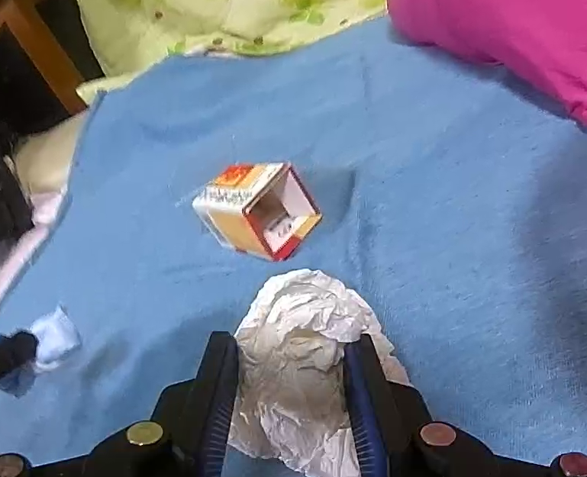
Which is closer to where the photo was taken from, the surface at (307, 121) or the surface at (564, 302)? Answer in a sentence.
Weighing the surface at (307, 121) against the surface at (564, 302) for camera distance, the nearer is the surface at (564, 302).
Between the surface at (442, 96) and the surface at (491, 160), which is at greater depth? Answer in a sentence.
Of the two, the surface at (442, 96) and the surface at (491, 160), the farther is the surface at (442, 96).
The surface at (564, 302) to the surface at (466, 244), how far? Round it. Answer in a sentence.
As the crow flies, the surface at (564, 302) to the surface at (466, 244) is 7 centimetres.
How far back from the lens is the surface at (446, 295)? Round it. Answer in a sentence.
The range from the camera to the surface at (446, 295) is 24 centimetres.
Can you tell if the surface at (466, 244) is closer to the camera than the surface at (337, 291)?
no
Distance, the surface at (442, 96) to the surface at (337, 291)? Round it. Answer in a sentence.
Measured point to point, the surface at (442, 96) and the surface at (337, 291) are 30 centimetres apart.
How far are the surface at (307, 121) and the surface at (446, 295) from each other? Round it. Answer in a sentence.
The distance from the surface at (307, 121) to the surface at (446, 295) is 29 centimetres.
